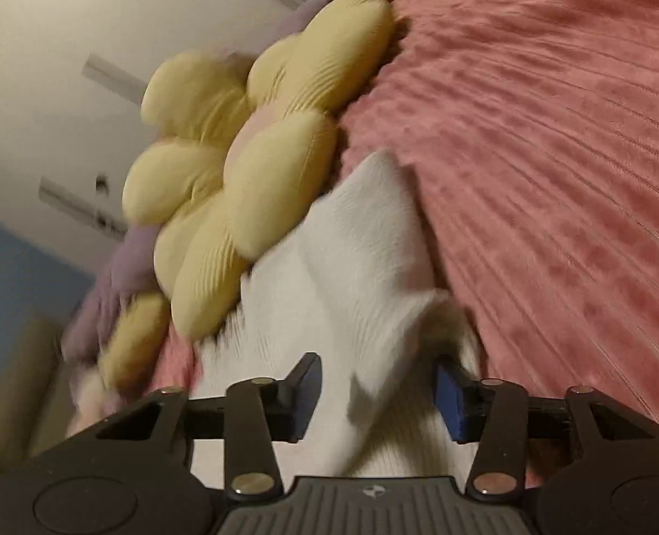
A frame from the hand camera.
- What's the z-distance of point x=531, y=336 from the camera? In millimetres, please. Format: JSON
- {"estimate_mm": 123}
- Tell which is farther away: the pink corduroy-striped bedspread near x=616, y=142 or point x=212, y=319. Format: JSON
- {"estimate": "point x=212, y=319"}
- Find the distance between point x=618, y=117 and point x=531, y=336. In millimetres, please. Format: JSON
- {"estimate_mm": 92}
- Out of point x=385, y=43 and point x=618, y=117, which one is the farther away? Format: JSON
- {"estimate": "point x=385, y=43"}
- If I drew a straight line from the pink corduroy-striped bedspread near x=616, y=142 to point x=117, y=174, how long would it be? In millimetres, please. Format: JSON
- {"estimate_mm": 2409}
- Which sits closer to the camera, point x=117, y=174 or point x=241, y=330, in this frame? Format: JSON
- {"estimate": "point x=241, y=330"}
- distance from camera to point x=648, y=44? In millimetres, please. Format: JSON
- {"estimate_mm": 114}
